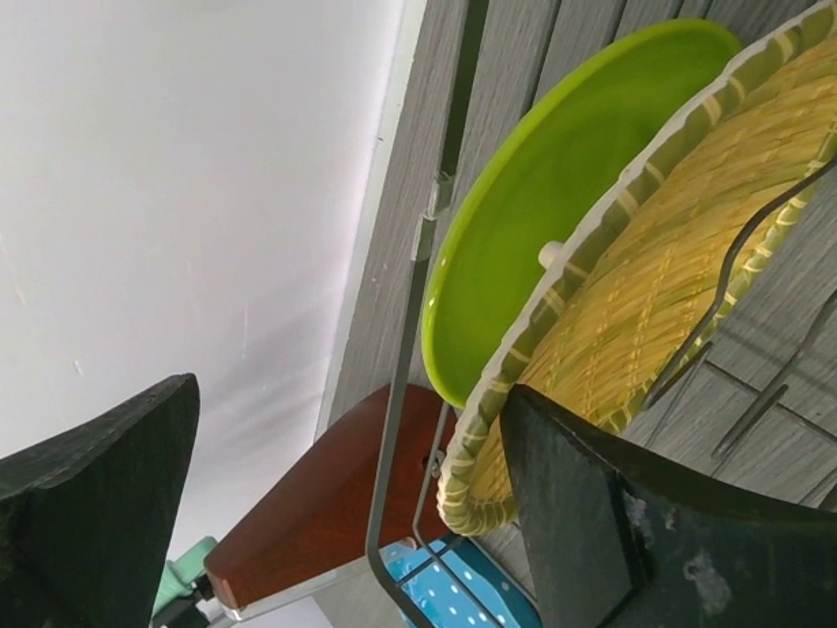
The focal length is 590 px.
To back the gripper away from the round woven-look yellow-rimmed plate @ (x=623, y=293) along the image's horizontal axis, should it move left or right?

left

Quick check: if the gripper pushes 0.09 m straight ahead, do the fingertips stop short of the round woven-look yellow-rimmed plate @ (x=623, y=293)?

no

